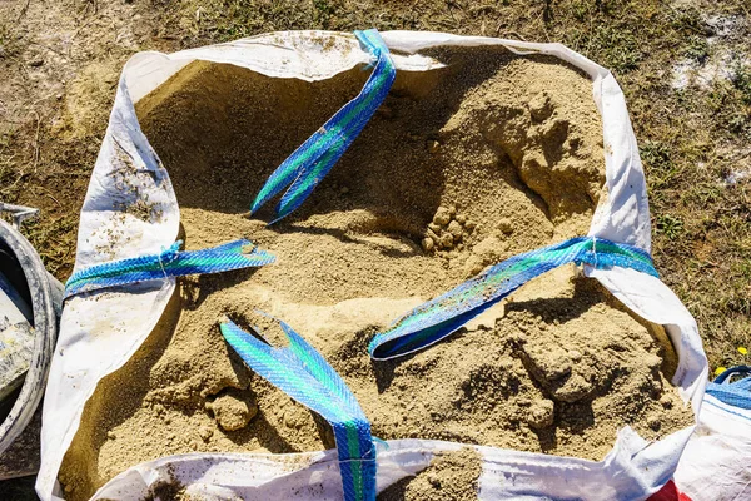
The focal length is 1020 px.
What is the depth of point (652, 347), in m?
1.406
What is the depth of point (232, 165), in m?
1.668
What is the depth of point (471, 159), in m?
1.628
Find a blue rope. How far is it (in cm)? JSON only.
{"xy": [496, 289], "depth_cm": 140.8}
